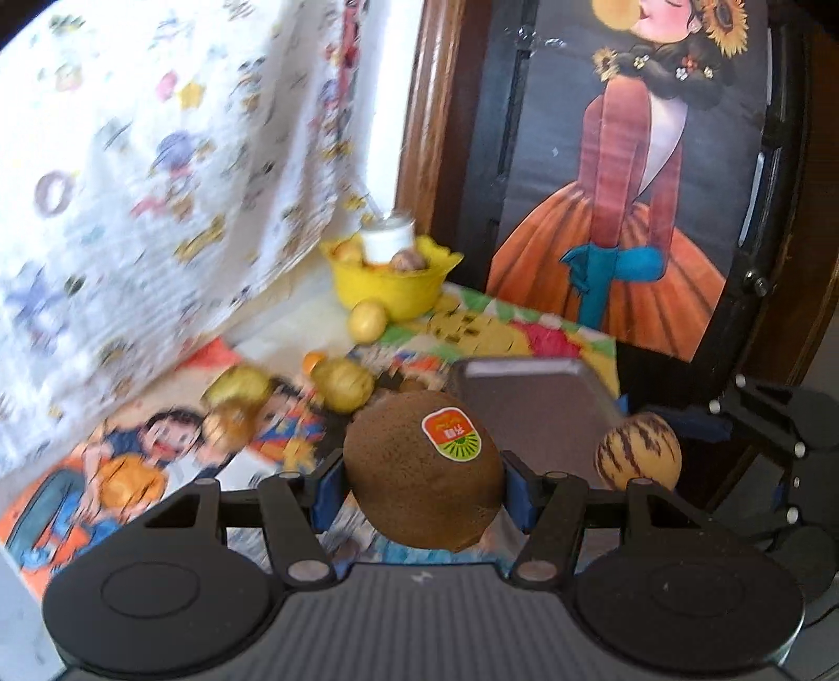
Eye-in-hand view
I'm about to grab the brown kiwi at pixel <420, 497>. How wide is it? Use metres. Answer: 0.049
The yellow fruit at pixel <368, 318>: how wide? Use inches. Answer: 2.1
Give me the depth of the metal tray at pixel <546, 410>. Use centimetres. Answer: 44.7
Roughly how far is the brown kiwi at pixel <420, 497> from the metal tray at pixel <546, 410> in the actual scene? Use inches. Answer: 14.3
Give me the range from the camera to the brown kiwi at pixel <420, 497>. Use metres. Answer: 0.115
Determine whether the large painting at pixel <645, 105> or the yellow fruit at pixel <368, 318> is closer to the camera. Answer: yellow fruit
